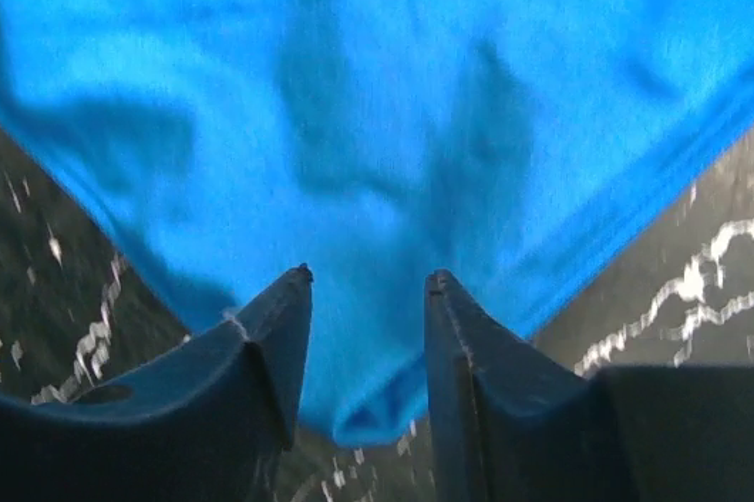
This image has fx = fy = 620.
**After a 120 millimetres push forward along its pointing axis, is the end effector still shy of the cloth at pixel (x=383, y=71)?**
No

